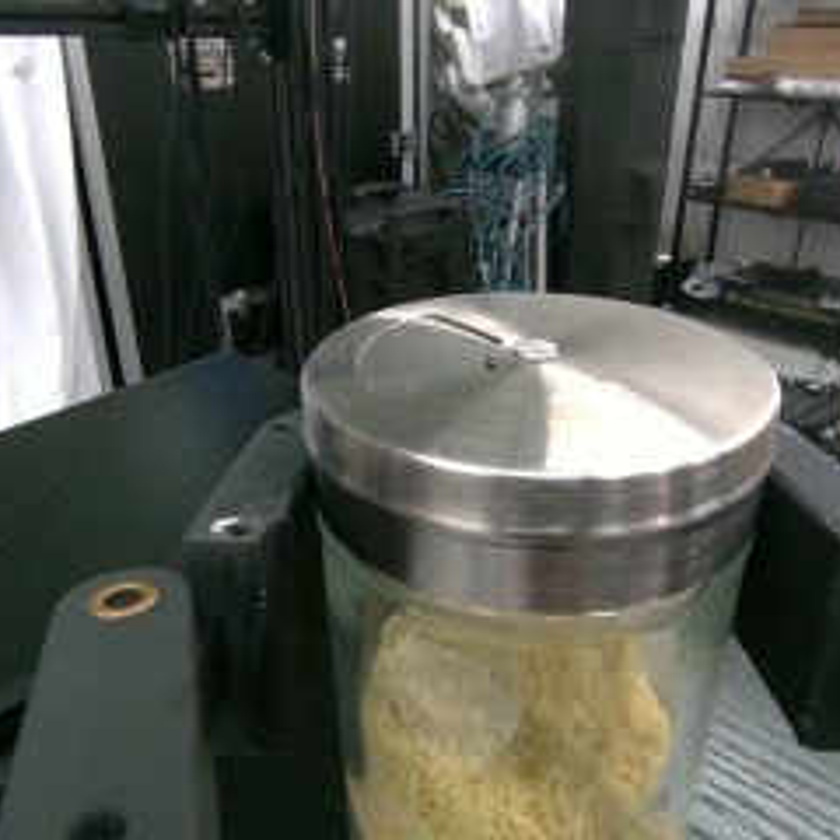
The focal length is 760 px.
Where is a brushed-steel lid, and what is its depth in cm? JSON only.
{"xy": [537, 428], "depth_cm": 7.0}
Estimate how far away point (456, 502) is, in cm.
6.6
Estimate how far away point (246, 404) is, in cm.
29.7
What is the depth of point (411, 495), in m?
0.068
